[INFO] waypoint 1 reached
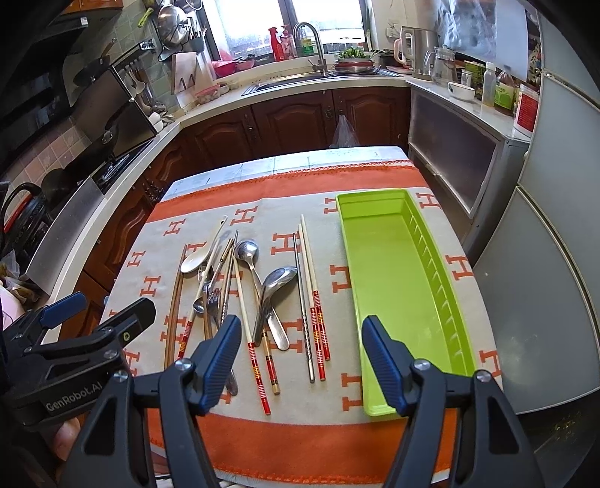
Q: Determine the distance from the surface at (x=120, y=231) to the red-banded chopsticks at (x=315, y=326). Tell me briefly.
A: About 62.2 cm.
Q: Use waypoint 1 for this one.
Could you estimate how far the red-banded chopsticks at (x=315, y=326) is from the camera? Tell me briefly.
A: I'd say 26.3 cm.
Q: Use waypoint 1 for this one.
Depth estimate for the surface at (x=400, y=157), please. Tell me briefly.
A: Somewhere near 47.0 cm.
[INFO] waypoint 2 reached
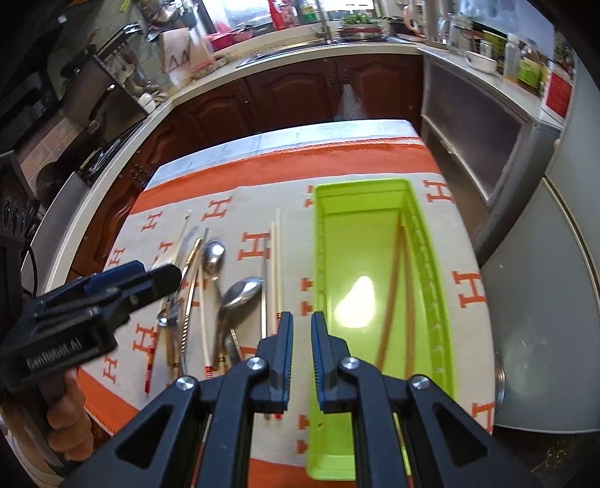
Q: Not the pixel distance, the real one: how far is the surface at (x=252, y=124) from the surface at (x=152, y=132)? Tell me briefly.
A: ~43.9 cm
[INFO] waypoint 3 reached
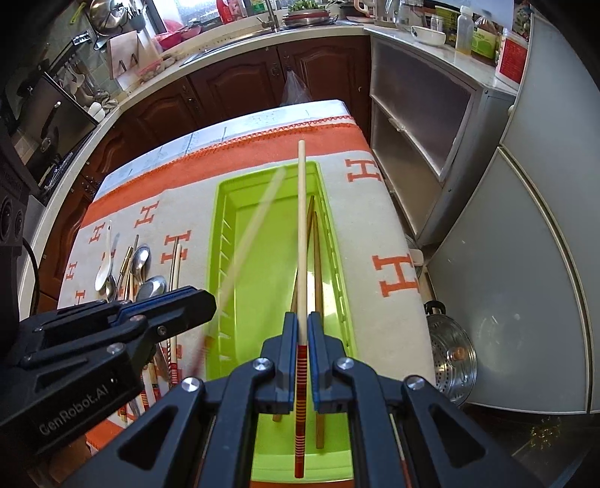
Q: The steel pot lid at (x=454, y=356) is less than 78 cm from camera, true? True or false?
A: True
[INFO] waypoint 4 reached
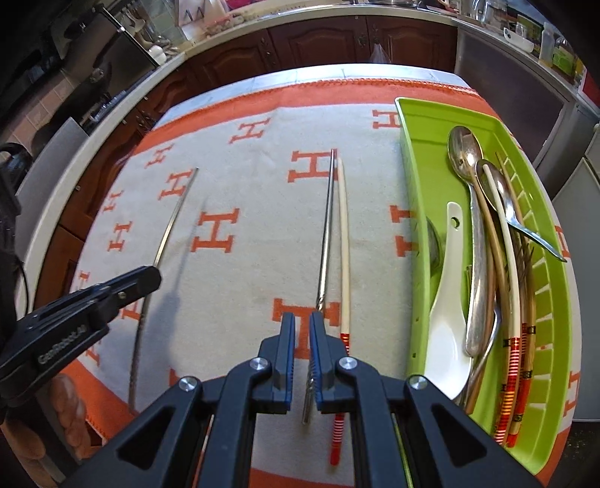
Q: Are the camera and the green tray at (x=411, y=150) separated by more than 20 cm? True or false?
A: False
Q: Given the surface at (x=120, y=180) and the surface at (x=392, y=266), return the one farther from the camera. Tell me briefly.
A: The surface at (x=120, y=180) is the more distant one.
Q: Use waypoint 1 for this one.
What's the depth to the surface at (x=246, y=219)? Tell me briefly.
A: It's roughly 40.8 cm from the lens.
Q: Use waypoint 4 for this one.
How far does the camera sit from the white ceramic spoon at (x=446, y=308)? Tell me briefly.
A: It's about 11.7 cm away.
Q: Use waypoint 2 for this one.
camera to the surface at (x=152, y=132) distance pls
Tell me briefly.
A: It's 63.6 cm away.
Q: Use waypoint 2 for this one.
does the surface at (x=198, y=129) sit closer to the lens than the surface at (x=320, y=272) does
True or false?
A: False
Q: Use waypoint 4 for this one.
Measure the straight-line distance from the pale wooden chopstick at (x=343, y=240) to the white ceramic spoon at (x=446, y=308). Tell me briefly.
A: That's roughly 8.6 cm.
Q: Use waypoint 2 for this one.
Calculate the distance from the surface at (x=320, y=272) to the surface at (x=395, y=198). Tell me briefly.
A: Looks like 13.4 cm.
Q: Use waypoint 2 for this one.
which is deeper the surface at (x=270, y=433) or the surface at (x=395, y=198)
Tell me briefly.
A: The surface at (x=395, y=198) sits farther back.
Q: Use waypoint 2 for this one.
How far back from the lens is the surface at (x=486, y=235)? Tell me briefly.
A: Approximately 54.5 cm.
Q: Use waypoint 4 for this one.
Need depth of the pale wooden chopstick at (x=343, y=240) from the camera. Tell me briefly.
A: Its depth is about 16.4 cm.
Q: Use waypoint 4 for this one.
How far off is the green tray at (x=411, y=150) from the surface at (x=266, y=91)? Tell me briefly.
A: I get 29.2 cm.
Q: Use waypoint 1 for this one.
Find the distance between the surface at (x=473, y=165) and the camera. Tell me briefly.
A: Roughly 52.0 cm.
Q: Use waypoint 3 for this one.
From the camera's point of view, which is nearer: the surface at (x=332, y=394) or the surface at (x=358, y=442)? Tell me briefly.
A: The surface at (x=358, y=442) sits closer.
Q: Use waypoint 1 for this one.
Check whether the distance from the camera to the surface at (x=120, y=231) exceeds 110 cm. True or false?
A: False
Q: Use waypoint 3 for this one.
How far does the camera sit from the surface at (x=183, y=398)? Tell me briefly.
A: 5.7 cm.
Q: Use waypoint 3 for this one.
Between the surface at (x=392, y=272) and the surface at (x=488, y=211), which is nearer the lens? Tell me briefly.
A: the surface at (x=392, y=272)
